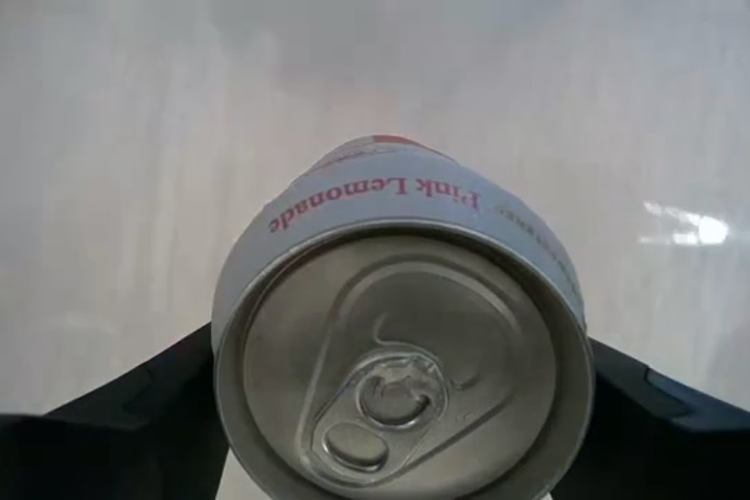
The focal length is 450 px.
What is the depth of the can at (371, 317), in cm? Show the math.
Real size ≈ 5.8 cm
Endpoints: (213, 316), (583, 319)
Size in the image = √((583 − 213)² + (319 − 316)²) = 370 px
Depth = focal length × real size / size in the image = 450 × 5.8 / 370 = 7.1 cm
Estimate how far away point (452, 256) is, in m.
0.067
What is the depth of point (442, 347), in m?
0.073
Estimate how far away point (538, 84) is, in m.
0.225
